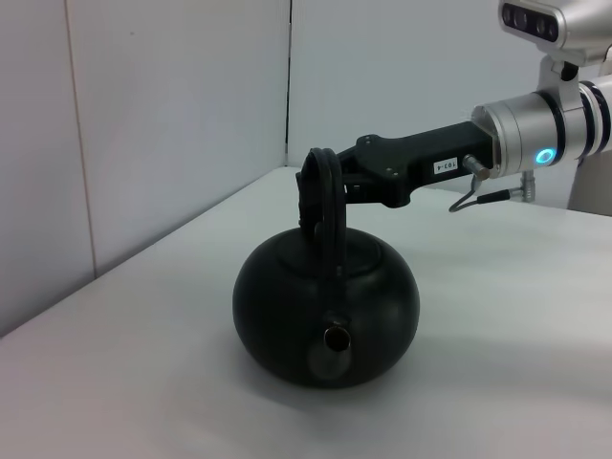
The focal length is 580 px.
- Please tell me the depth of the spot at pixel (256,388) as seen from the camera. A rough figure will do.
- ~41 cm
- The spot at pixel (15,166) closer than 70 cm to the lens?
- yes
- depth from camera for the spot at pixel (199,227)
A rough figure will do.
- ~67 cm
- Need the closer of the spot at pixel (568,270) and the spot at pixel (18,29) to the camera.
- the spot at pixel (18,29)
